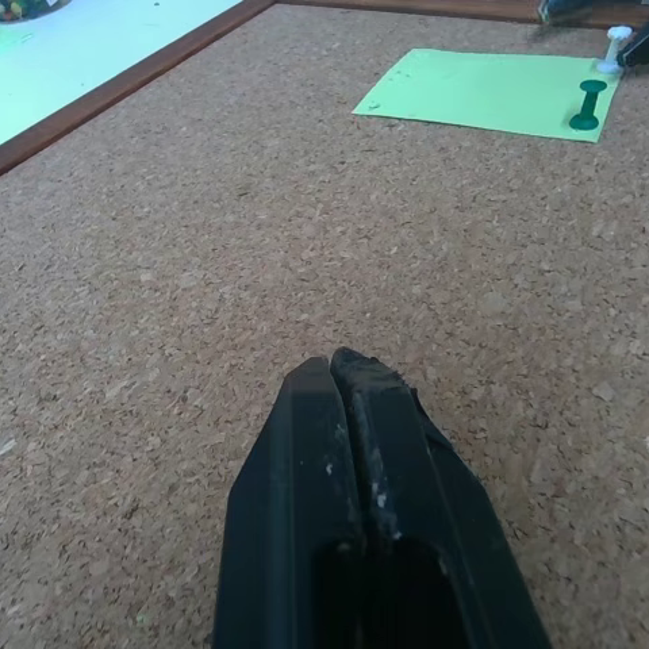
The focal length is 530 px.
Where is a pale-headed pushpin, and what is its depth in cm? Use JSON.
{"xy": [584, 121], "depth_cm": 15.2}
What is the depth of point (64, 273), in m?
0.15
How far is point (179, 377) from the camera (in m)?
0.12
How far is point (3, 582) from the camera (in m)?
0.09
